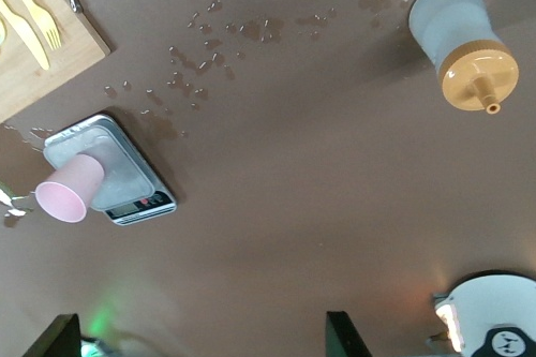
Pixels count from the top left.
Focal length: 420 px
A gripper closing on the cup needs an opening of about 6.5 centimeters.
From the lens, the cup is about 57.0 centimeters away.
The length of the cup is about 10.0 centimeters.
